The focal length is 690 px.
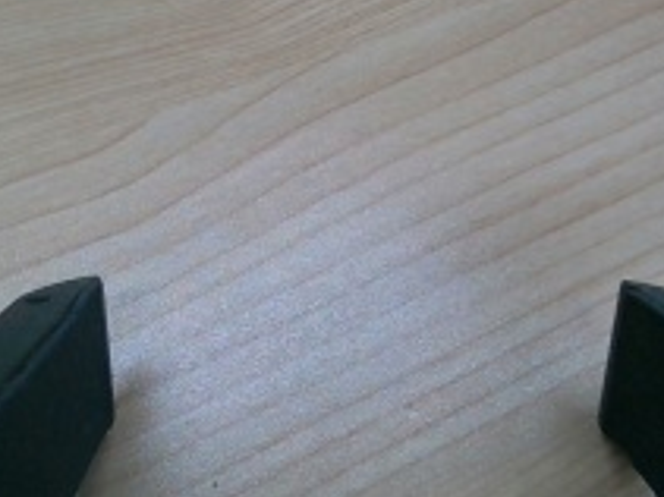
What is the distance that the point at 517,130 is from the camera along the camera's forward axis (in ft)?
0.446

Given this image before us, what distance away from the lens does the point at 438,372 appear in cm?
10.9

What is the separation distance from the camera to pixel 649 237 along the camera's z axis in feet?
0.409

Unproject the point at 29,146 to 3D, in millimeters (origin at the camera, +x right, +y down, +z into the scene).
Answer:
(-58, -19, 128)

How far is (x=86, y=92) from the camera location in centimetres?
13.5

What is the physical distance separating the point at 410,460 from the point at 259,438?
0.023 metres

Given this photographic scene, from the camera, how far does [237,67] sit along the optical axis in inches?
5.54

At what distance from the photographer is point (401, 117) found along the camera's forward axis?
0.136m

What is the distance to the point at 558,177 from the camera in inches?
5.14

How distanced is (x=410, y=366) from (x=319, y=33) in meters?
0.076

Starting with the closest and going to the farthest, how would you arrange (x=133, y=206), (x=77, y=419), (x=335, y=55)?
(x=77, y=419) → (x=133, y=206) → (x=335, y=55)

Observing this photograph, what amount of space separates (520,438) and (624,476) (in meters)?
0.016

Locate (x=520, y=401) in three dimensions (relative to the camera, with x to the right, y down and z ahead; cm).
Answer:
(2.9, 2.4, 10.8)

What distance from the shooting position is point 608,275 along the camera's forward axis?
120 mm

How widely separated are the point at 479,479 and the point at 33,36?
0.123m

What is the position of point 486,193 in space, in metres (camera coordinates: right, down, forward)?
(0.028, -0.010, 0.128)

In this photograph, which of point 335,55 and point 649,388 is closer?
point 649,388

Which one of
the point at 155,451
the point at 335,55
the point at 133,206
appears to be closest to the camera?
the point at 155,451

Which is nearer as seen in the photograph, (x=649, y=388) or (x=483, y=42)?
(x=649, y=388)

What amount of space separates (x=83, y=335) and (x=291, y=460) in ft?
0.125

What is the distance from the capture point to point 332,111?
136mm

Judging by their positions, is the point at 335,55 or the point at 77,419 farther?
the point at 335,55
